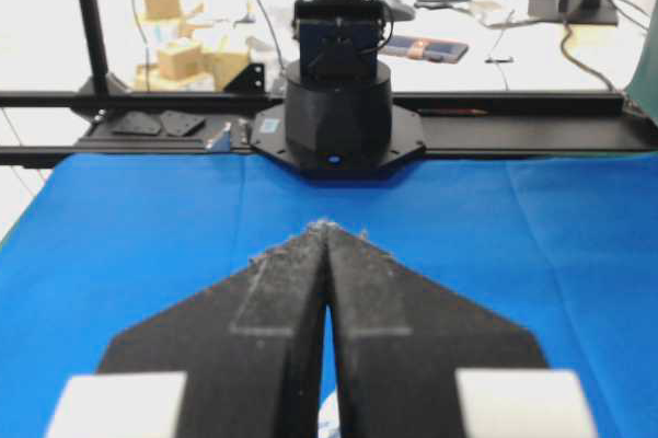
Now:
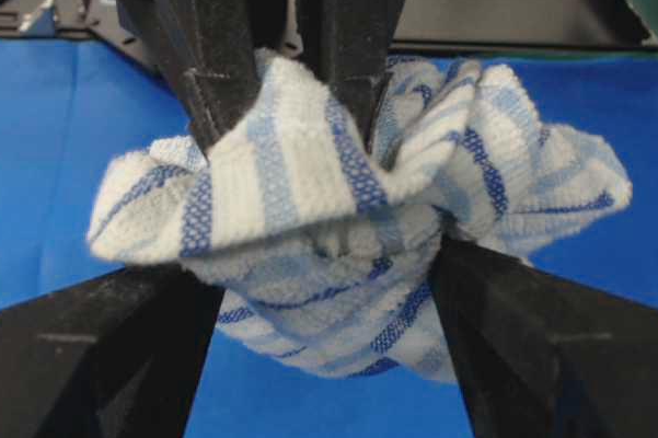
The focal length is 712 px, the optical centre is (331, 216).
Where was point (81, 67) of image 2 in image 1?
[248, 170]
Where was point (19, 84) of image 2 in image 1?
[206, 180]
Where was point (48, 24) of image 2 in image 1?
[226, 144]
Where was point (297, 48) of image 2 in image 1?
[399, 153]
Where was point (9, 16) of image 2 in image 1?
[196, 142]
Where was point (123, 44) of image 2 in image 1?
[277, 153]
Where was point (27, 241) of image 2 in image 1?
[221, 264]
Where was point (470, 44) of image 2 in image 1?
[530, 151]
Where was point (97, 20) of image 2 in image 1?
[259, 140]
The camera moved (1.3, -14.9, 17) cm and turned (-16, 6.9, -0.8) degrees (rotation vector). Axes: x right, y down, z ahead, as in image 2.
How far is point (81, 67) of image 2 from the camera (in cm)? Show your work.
Same point in image 1: (248, 170)
Lens distortion: small
With the camera's turn undone = (248, 170) rotated by (16, -6.9, 0.8) degrees = (153, -45)
Shift in y = -45 - 67 = -112 px
Pixels from centre = -45 - 216 = -261 px
Depth = (focal length · move down - pixels from centre · move ahead) / shift = (712 · (-14.9) - (-261) · 17) / (-112) = (-10608.8 - (-4437)) / (-112) = -6171.8 / (-112) = 55.1 cm
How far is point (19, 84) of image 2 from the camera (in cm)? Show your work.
Same point in image 1: (206, 180)
Lens distortion: small
With the camera's turn undone = (206, 180) rotated by (16, -6.9, 0.8) degrees = (107, -35)
Shift in y = -35 - 84 = -119 px
Pixels from centre = -35 - 216 = -251 px
Depth = (focal length · move down - pixels from centre · move ahead) / shift = (712 · (-14.9) - (-251) · 17) / (-119) = (-10608.8 - (-4267)) / (-119) = -6341.8 / (-119) = 53.3 cm
